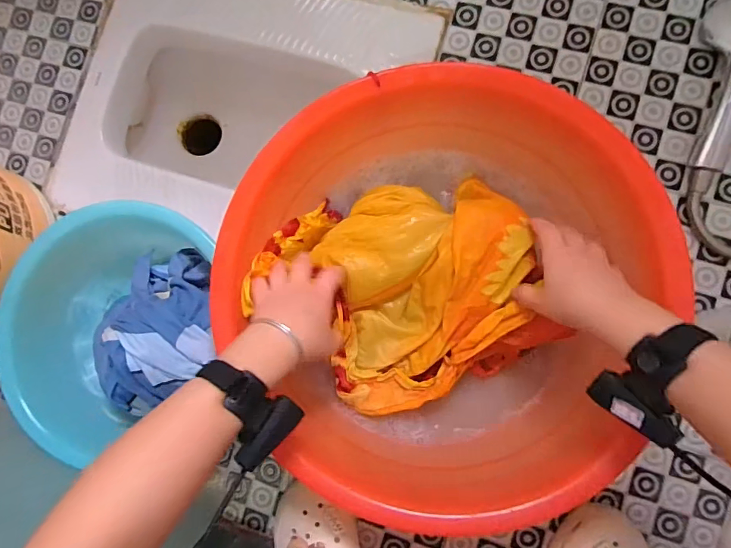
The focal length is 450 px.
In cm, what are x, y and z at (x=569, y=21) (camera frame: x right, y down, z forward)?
(25.9, -32.3, 59.1)

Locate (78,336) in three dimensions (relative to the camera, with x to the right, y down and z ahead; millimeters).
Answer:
(-399, 87, 596)

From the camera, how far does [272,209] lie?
49.8 cm

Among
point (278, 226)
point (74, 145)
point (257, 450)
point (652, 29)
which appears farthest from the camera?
point (74, 145)

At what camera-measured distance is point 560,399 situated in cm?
53.0

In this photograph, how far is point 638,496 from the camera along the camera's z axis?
54.4 centimetres

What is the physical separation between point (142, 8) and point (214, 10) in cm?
11.2

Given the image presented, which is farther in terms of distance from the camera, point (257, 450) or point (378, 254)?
point (378, 254)

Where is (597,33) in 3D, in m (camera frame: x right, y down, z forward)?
(0.292, -0.306, 0.589)

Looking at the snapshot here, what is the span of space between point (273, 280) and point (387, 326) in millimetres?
163

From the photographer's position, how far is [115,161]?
2.062ft

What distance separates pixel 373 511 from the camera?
1.435ft

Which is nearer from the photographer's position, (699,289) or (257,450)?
(257,450)

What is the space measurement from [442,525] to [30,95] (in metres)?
0.813

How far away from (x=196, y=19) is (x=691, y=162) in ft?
2.249

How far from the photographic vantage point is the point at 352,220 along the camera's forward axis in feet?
1.808

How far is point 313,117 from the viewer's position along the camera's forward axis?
45.8 cm

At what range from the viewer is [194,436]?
31.0cm

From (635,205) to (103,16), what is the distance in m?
0.757

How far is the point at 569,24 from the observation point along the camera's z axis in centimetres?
59.0

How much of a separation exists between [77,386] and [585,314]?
619 mm

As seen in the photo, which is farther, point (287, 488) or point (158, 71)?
point (158, 71)

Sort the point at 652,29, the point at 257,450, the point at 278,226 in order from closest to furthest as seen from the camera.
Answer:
the point at 257,450 < the point at 278,226 < the point at 652,29
